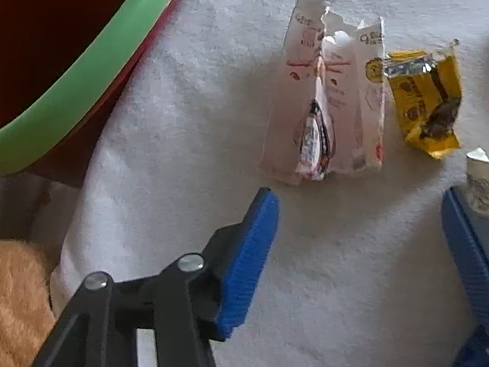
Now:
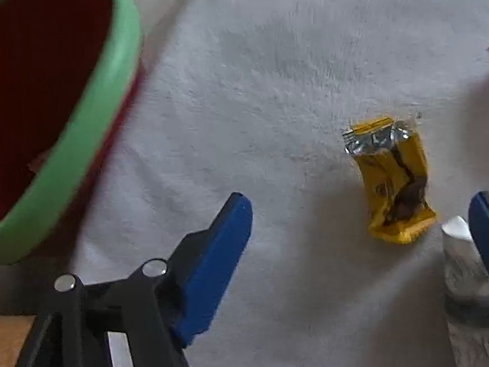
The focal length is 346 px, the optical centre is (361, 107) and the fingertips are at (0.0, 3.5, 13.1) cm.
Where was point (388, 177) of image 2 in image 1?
[421, 100]
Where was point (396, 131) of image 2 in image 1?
[430, 60]
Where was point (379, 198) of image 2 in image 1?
[410, 121]
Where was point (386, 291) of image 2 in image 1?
[413, 209]
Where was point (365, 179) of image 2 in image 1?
[397, 103]
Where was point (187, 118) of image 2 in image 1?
[228, 30]
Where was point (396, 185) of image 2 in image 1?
[429, 106]
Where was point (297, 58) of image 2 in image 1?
out of view
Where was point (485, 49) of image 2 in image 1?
out of view
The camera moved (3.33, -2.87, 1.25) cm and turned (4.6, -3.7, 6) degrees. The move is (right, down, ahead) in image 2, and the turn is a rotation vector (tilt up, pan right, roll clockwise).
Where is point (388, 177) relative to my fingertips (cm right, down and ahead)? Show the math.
Match in image 1: (421, 100)
Lens distortion: small
With the camera's turn undone = (421, 100) rotated by (-4.6, 3.7, -6) degrees = (445, 120)
Parallax in x = 445 - 388 = 57 px
Pixels from centre = 445 - 361 = 84 px
Depth = (focal length * move right - pixels from centre * move ahead) / parallax = (346 * 3.33 - 84 * 1.25) / 57 = (1152.18 - 105) / 57 = 1047.18 / 57 = 18.4 cm
Right of the camera = (x - centre x) * depth / focal length = (388 - 361) * 18.4 / 346 = 1.4 cm
Down from the camera = (y - centre y) * depth / focal length = (177 - 107) * 18.4 / 346 = 3.7 cm
Offset = (right, down, depth) - fingertips = (1.4, 3.7, 18.4) - (0.0, 3.5, 13.1) = (1.4, 0.2, 5.3) cm
If I closed now, would that point be between the fingertips? no
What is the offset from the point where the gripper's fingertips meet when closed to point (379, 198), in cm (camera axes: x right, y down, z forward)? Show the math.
Match in image 1: (410, 121)
Lens distortion: small
With the camera's turn undone = (410, 121) rotated by (-4.6, 3.7, -6) degrees = (436, 143)
Parallax in x = 436 - 379 = 57 px
Pixels from centre = 436 - 361 = 75 px
Depth = (focal length * move right - pixels from centre * move ahead) / parallax = (346 * 3.33 - 75 * 1.25) / 57 = (1152.18 - 93.75) / 57 = 1058.43 / 57 = 18.6 cm
Right of the camera = (x - centre x) * depth / focal length = (379 - 361) * 18.6 / 346 = 1.0 cm
Down from the camera = (y - centre y) * depth / focal length = (198 - 107) * 18.6 / 346 = 4.9 cm
Offset = (right, down, depth) - fingertips = (1.0, 4.9, 18.6) - (0.0, 3.5, 13.1) = (1.0, 1.4, 5.5) cm
If I closed now, would that point be between the fingertips? no
